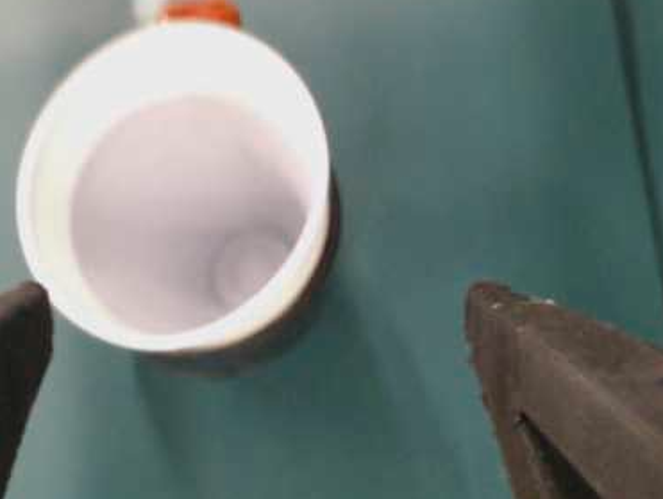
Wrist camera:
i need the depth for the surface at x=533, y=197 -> 36.5 centimeters
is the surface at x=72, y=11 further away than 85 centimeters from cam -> No
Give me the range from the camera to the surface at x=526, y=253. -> 35.9 centimeters
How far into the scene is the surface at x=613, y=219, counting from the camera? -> 36.4 centimeters
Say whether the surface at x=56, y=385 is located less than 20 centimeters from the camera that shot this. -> No
